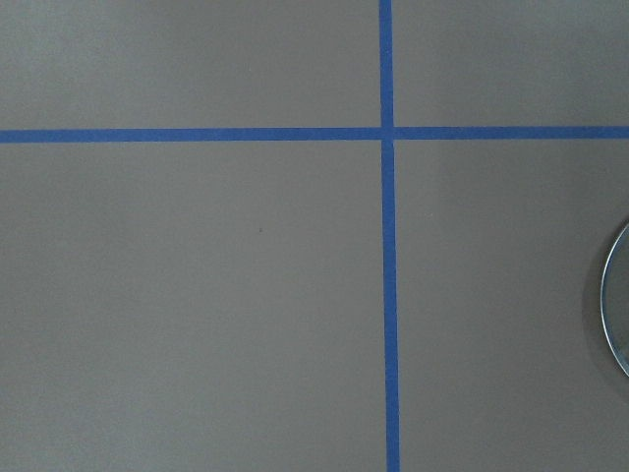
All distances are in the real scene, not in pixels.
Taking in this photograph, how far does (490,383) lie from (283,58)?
12.00 inches

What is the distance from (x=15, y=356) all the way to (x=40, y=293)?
0.053 m

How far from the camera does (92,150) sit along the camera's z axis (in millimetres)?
359

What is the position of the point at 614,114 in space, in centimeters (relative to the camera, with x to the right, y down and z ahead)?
(24.1, -9.9, 36.5)

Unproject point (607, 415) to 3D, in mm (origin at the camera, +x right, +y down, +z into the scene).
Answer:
(233, 141, 361)

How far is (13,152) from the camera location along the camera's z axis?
358mm

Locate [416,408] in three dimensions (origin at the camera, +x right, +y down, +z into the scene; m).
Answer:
(0.080, 0.134, 0.359)

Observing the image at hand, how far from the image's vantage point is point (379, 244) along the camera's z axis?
1.183 feet

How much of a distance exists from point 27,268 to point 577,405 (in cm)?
44.8

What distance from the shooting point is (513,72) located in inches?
14.33

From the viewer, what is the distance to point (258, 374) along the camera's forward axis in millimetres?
358

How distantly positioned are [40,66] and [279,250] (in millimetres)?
239

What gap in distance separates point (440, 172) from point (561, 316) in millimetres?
149

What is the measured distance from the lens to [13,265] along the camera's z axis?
357 millimetres

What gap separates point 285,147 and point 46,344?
0.243m

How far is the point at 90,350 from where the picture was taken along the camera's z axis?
1.169ft

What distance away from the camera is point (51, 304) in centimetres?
35.7

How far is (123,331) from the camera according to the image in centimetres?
35.7
